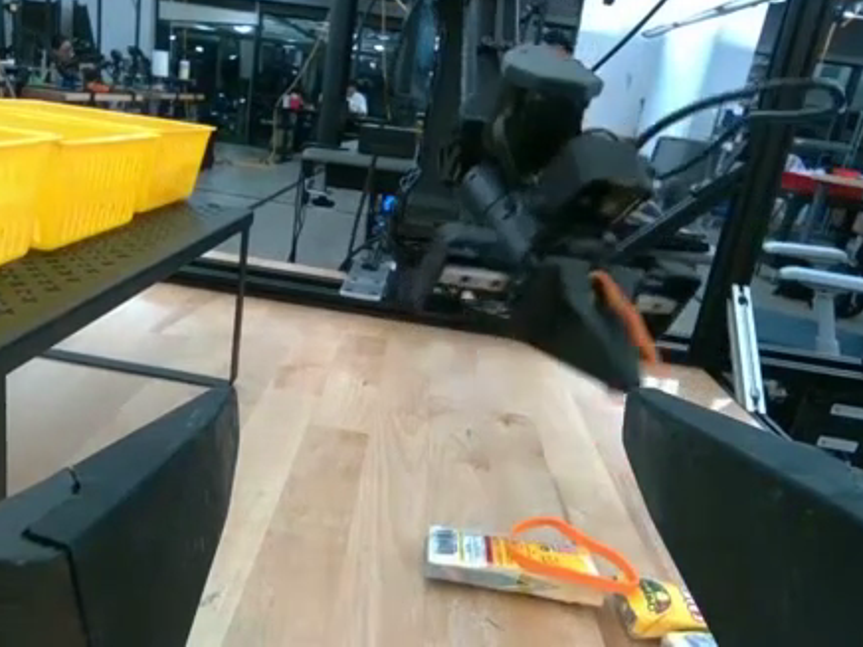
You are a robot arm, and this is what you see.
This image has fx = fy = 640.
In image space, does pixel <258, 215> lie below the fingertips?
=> no
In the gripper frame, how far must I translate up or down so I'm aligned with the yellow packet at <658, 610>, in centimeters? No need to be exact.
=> 21 cm down
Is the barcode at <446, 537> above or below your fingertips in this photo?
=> below
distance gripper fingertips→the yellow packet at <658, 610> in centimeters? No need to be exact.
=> ~29 cm
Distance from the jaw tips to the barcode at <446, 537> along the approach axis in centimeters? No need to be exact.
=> ~20 cm
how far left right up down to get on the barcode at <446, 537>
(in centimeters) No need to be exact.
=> 3 cm right, 20 cm down
